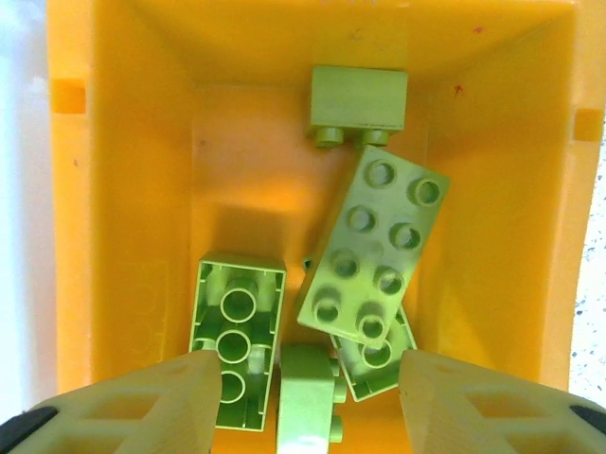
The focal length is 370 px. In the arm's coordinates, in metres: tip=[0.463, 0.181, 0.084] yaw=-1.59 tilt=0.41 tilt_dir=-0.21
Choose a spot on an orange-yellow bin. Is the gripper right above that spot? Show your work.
Orange-yellow bin: pixel (124, 190)
Going straight down, the gripper lands at: (300, 323)
Offset right in the image: about -0.044 m
Offset up in the image: about 0.045 m
Image right, in the arm's axes = (cos(yaw), sin(yaw)) = (cos(-1.59), sin(-1.59)) = (-0.019, -1.000)
Image up, in the arm's axes = (-sin(yaw), cos(yaw)) = (1.000, -0.019)
Move = offset right * image right + offset up * image up = -0.044 * (-0.019, -1.000) + 0.045 * (1.000, -0.019) = (0.046, 0.043) m
New position = tip + move = (0.463, 0.181) + (0.046, 0.043) = (0.509, 0.224) m
Distance to move = sqrt(0.046^2 + 0.043^2) = 0.063 m
Lined up (within 0.02 m)? 0.063 >= 0.02, so no
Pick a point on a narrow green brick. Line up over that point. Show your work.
Narrow green brick: pixel (308, 392)
Going straight down, the gripper lands at: (300, 323)
Offset right in the image: about 0.002 m
Offset up in the image: about -0.024 m
Image right, in the arm's axes = (cos(yaw), sin(yaw)) = (cos(-1.59), sin(-1.59)) = (-0.019, -1.000)
Image up, in the arm's axes = (-sin(yaw), cos(yaw)) = (1.000, -0.019)
Move = offset right * image right + offset up * image up = 0.002 * (-0.019, -1.000) + (-0.024) * (1.000, -0.019) = (-0.024, -0.002) m
New position = tip + move = (0.463, 0.181) + (-0.024, -0.002) = (0.439, 0.179) m
Distance to move = sqrt((-0.024)^2 + (-0.002)^2) = 0.024 m
Lined up already (within 0.02 m)? 0.024 >= 0.02, so no
